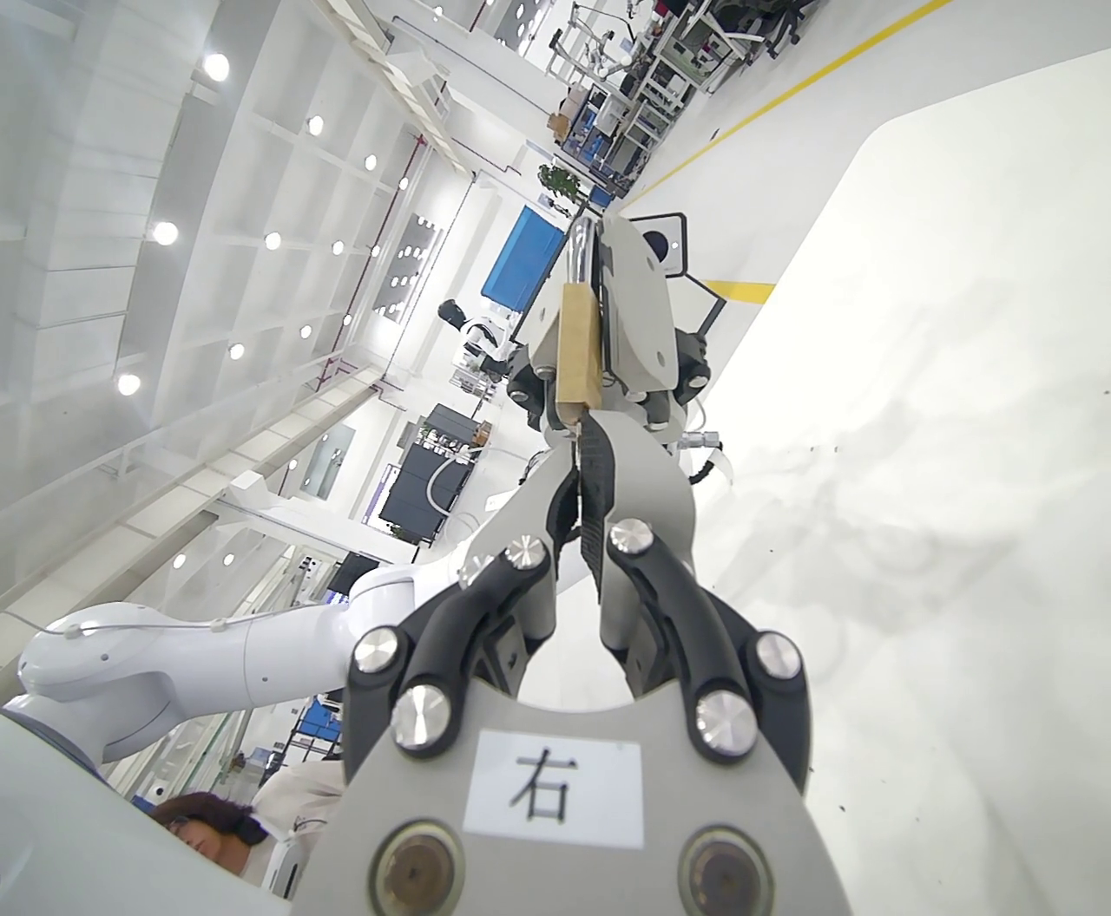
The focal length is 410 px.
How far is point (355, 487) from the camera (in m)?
7.038
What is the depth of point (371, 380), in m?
7.317
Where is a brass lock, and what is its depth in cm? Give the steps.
Pixel: (575, 345)
Edges: (556, 353), (601, 353)
Size in the image = 601 - 556 = 45 px
True size: about 1.8 cm
Distance = focal length * true size / size in the image = 410 * 1.8 / 45 = 16.4 cm
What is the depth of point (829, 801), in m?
0.213
